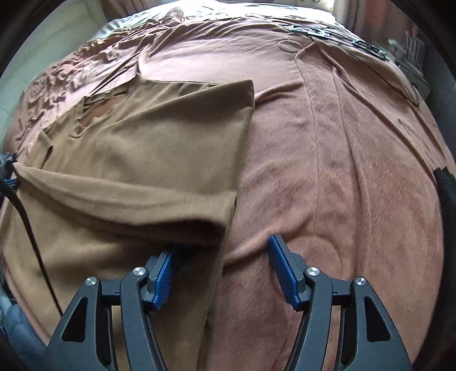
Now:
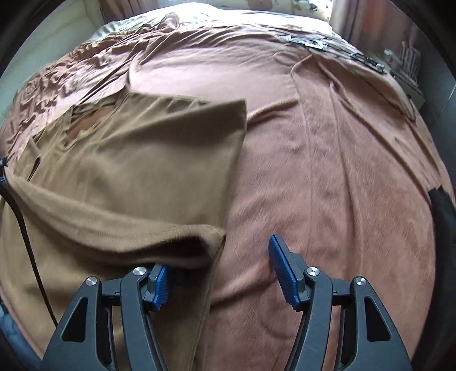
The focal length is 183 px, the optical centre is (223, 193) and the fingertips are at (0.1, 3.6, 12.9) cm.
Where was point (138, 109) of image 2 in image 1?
[151, 94]
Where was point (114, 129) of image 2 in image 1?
[128, 113]
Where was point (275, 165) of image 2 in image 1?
[282, 137]
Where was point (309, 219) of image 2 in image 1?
[316, 185]
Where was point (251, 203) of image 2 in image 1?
[261, 169]
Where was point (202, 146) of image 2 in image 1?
[214, 121]
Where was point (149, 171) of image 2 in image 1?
[164, 144]
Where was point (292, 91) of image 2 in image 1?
[297, 75]
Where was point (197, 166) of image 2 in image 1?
[209, 138]
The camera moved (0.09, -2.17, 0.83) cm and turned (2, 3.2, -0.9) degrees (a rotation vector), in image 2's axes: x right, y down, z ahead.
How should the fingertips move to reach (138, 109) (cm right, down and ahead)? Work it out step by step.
Same point in image 1: (151, 94)
Lens distortion: too large to triangulate
Depth ≈ 20.1 cm
Right of the camera ≈ -11.1 cm
Down from the camera ≈ -10.9 cm
Offset = (right, down, depth) − fingertips = (-11.1, -10.9, 20.1) − (0.1, 3.6, 12.9) = (-11.2, -14.5, 7.2) cm
Would the fingertips close on that exact spot? no
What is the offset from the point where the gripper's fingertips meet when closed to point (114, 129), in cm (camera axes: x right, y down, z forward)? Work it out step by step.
Same point in image 1: (128, 113)
Lens distortion: too large to triangulate
Depth ≈ 19.1 cm
Right of the camera ≈ -13.8 cm
Down from the camera ≈ -8.0 cm
Offset = (right, down, depth) − fingertips = (-13.8, -8.0, 19.1) − (0.1, 3.6, 12.9) = (-13.9, -11.6, 6.2) cm
Would the fingertips close on that exact spot? no
